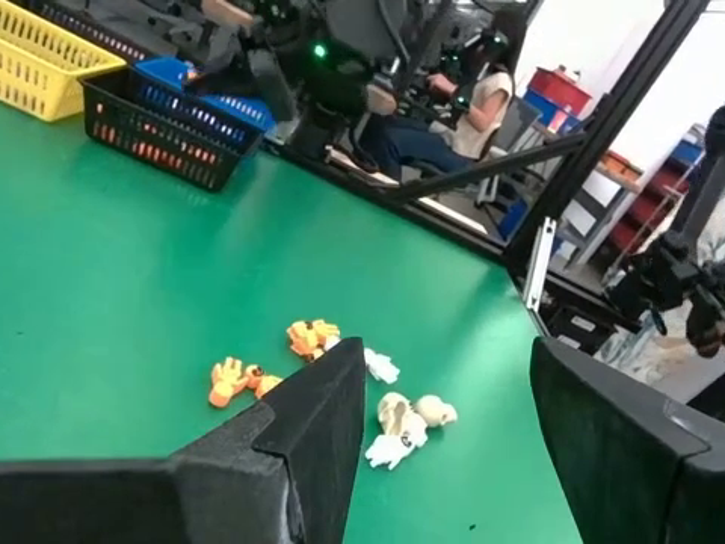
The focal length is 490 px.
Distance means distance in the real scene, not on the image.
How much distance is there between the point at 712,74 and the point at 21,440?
5.048m

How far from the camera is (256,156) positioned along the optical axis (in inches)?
26.52

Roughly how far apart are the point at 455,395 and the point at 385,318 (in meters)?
0.102

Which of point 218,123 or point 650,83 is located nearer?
point 218,123

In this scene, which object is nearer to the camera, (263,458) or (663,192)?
(263,458)

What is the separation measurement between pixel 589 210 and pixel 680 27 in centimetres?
353.7

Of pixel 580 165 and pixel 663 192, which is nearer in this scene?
pixel 580 165

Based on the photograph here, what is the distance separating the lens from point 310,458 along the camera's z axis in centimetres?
6.7

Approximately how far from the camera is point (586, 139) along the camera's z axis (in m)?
0.695

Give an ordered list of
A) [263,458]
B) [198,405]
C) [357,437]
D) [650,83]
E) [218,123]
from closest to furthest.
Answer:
[263,458] < [357,437] < [198,405] < [218,123] < [650,83]

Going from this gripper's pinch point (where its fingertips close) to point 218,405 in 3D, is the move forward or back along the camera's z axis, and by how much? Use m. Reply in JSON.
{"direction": "forward", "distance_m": 0.181}

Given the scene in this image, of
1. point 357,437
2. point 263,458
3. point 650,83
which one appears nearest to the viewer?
point 263,458

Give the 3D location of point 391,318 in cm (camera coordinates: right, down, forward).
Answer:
(3.0, 4.6, 48.2)

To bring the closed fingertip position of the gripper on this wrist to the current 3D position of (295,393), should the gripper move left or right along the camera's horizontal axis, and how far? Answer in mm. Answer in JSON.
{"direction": "left", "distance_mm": 30}

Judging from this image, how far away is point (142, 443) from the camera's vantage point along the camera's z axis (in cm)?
25.4

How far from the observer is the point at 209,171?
0.509 m

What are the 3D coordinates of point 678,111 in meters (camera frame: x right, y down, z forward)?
(2.666, -1.359, 3.882)

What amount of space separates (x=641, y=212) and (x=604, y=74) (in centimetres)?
123.0

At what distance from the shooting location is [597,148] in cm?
69.2

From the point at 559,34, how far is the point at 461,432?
4191mm

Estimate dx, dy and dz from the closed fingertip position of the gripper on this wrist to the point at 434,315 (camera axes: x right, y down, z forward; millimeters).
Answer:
(60, 27, 424)

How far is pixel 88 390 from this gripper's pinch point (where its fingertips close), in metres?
0.231

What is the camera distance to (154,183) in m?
0.484

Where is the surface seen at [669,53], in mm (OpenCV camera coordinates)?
(422, -300, 633)

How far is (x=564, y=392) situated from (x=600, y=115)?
0.716 meters

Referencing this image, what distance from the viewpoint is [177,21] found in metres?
4.197

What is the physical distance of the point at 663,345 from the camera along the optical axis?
209.2cm
